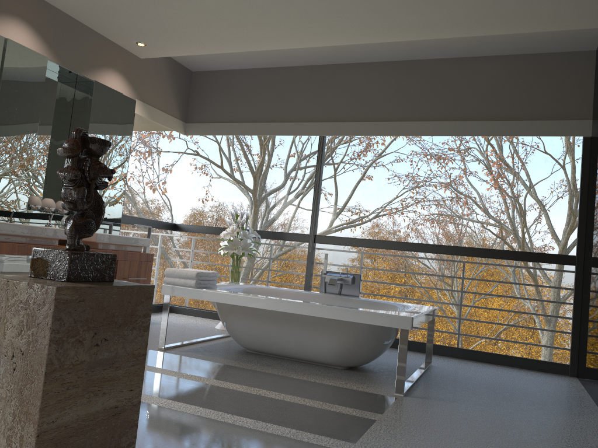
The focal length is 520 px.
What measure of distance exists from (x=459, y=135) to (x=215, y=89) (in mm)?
2965

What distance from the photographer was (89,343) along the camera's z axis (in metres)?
1.17

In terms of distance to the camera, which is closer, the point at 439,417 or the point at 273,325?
the point at 439,417

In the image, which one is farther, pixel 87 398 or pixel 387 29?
pixel 387 29

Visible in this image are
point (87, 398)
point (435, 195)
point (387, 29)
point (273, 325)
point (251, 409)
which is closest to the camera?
point (87, 398)

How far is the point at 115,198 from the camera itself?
5.35 meters

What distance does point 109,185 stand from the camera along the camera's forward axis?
5.24 m

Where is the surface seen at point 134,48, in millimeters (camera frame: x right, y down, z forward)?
(-1688, -1755, 5317)

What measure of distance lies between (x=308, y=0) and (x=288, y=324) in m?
2.48

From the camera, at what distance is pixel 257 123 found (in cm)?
604

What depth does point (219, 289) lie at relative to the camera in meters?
4.55

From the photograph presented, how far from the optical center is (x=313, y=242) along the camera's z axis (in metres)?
5.65

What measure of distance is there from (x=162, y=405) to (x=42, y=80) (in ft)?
10.4

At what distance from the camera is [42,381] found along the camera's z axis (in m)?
1.06

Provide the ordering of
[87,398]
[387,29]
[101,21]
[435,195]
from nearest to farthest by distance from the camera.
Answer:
[87,398]
[387,29]
[101,21]
[435,195]

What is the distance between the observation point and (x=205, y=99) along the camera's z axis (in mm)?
6369

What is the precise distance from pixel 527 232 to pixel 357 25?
566 inches

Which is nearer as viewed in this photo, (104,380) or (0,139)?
(104,380)

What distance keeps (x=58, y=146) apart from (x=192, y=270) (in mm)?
2034

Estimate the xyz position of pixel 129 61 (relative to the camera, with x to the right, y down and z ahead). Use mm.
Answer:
(-1779, -1651, 5431)

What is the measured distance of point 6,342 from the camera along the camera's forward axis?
1115mm

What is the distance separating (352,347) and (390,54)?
3139 millimetres

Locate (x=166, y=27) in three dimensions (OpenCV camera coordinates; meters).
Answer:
(-1.21, -1.75, 4.73)
